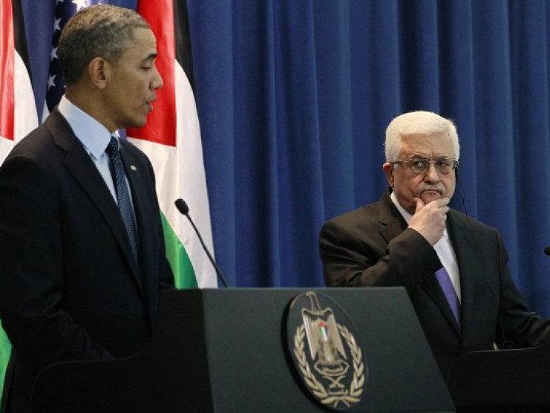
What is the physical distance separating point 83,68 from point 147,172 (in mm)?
393

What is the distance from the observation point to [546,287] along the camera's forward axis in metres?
10.6

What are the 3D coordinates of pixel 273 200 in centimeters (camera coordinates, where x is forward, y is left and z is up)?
(916, 1, 3)

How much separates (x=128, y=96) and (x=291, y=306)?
1.45 m

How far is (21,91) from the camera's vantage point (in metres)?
7.49

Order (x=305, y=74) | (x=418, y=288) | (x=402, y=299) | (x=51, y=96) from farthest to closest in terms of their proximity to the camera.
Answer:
(x=305, y=74) > (x=51, y=96) > (x=418, y=288) > (x=402, y=299)

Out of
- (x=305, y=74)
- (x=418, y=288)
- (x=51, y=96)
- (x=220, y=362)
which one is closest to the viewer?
(x=220, y=362)

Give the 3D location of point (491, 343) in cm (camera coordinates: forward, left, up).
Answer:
(657, -74, -47)

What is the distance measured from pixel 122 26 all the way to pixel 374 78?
5.12 meters

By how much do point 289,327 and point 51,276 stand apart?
801 mm

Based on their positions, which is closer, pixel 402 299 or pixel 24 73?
pixel 402 299

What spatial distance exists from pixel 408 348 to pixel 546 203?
6.71m

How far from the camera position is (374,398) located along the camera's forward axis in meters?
3.86

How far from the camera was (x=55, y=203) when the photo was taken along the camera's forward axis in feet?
14.8

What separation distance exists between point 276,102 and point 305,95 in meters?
0.15

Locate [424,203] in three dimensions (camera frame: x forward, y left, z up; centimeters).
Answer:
(674, -52, 1)

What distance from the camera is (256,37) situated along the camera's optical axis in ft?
30.9

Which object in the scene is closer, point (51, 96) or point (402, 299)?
point (402, 299)

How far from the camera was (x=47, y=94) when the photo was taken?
781cm

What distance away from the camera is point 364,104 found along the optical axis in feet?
33.2

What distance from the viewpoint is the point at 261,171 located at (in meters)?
9.35

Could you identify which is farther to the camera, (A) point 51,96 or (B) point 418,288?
(A) point 51,96

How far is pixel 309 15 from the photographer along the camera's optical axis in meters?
9.55
